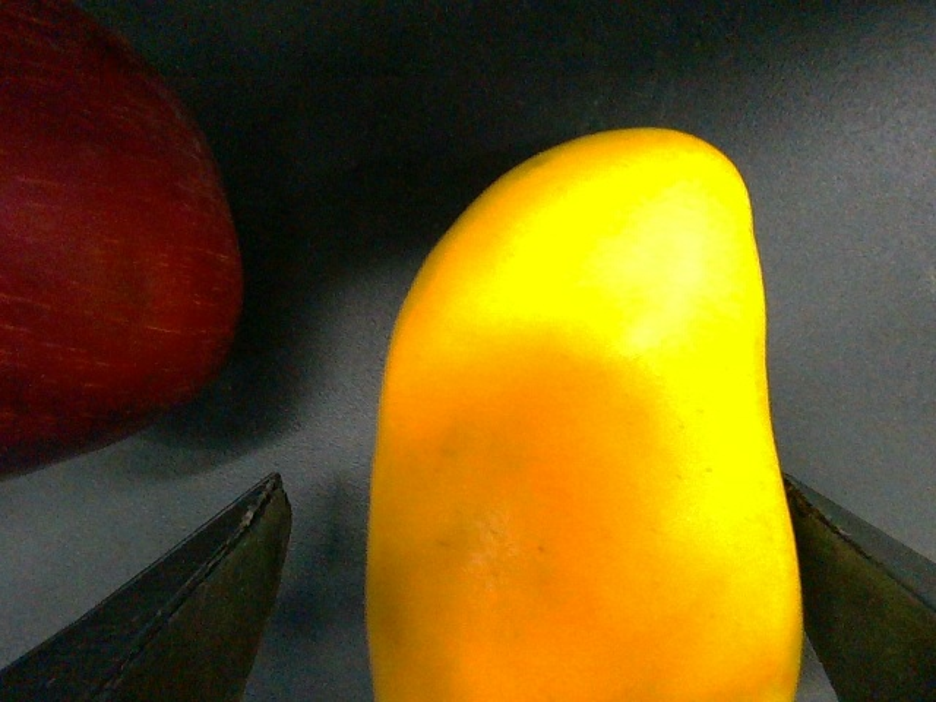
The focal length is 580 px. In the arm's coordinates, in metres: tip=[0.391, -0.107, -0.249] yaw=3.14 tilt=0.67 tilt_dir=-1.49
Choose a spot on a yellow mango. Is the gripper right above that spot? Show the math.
Yellow mango: pixel (585, 439)
Where the gripper would land: (514, 488)
Gap right in the image ≈ 0.008 m
Gap up in the image ≈ 0.008 m
Image right, in the arm's axes = (cos(yaw), sin(yaw)) = (cos(3.14), sin(3.14)) = (-1.000, 0.002)
Image up, in the arm's axes = (-sin(yaw), cos(yaw)) = (-0.002, -1.000)
Move = gap right × image right + gap up × image up = 0.008 × (-1.000, 0.002) + 0.008 × (-0.002, -1.000) = (-0.008, -0.008) m
New position = tip + move = (0.391, -0.107) + (-0.008, -0.008) = (0.383, -0.115) m
Distance to move = √((-0.008)² + (-0.008)²) = 0.011 m
Lined up (within 0.02 m)? 0.011 < 0.02, so yes
